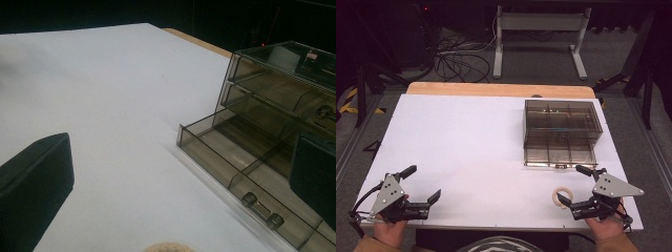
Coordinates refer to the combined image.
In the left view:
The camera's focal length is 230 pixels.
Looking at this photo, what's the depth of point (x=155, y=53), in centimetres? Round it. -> 52
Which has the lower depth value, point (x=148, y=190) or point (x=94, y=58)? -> point (x=148, y=190)
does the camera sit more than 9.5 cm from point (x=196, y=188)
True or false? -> true
